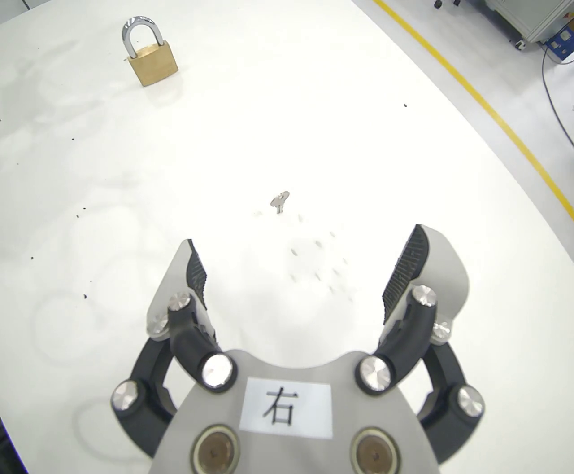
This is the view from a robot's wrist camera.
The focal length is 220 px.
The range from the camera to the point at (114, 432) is 14.9cm.
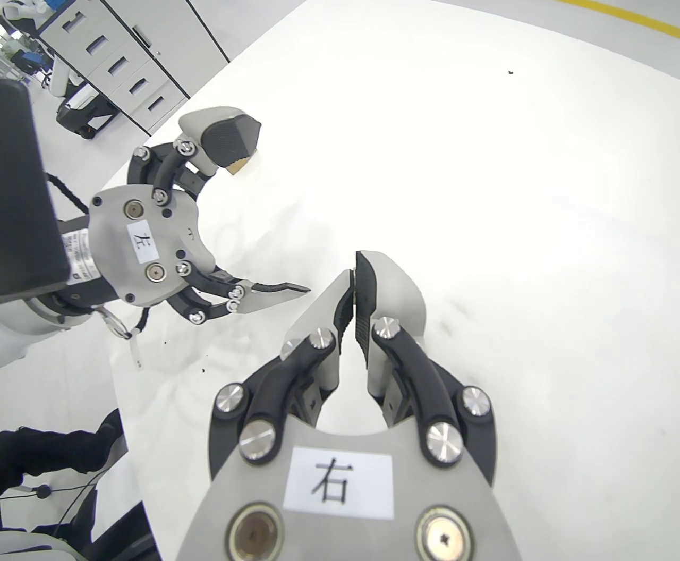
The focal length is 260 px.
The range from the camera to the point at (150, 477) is 22.1cm.
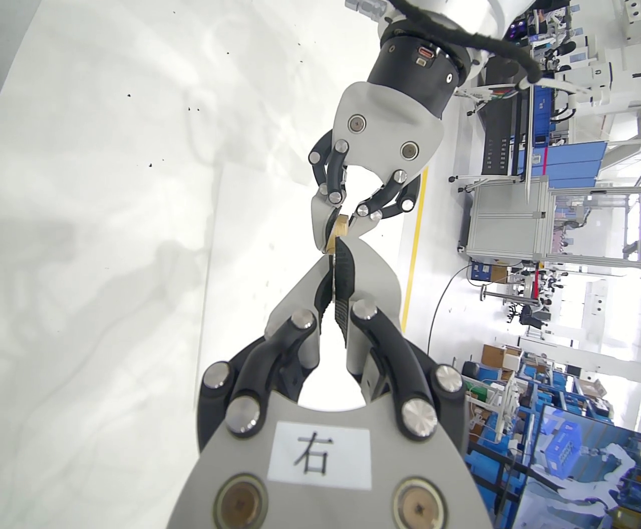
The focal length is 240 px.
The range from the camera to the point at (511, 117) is 231.8cm.
